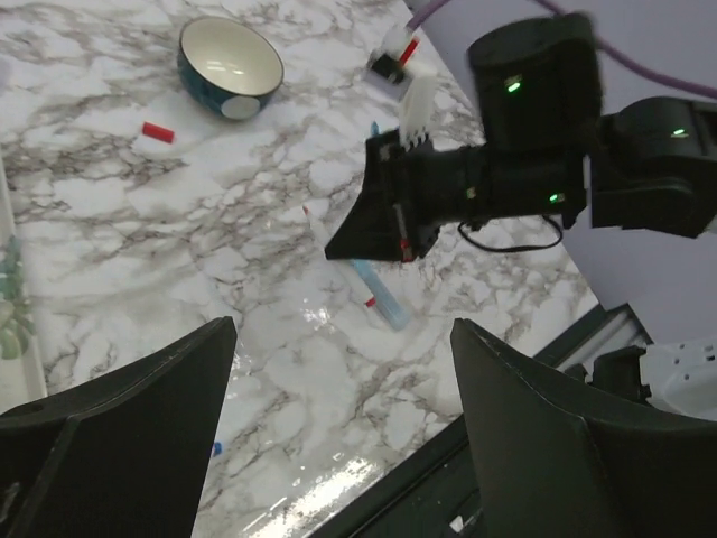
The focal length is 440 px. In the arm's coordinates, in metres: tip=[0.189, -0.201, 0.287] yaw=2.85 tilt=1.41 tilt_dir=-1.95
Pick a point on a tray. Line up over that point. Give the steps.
Tray: at (24, 386)
Going straight down, the gripper lands at: (193, 442)
Error right in the image ≈ -0.125 m
Error up in the image ≈ 0.028 m
Image right, in the arm's axes = (cos(yaw), sin(yaw)) = (cos(2.85), sin(2.85)) = (-0.958, 0.287)
Image up, in the arm's axes = (-sin(yaw), cos(yaw)) = (-0.287, -0.958)
Move = error right * image right + error up * image up = -0.125 * (-0.958, 0.287) + 0.028 * (-0.287, -0.958) = (0.112, -0.063) m
New position = tip + move = (0.189, -0.201) + (0.112, -0.063) = (0.301, -0.264) m
Distance to move = sqrt(0.112^2 + (-0.063)^2) = 0.129 m
Lined up already (within 0.02 m)? 0.129 >= 0.02, so no
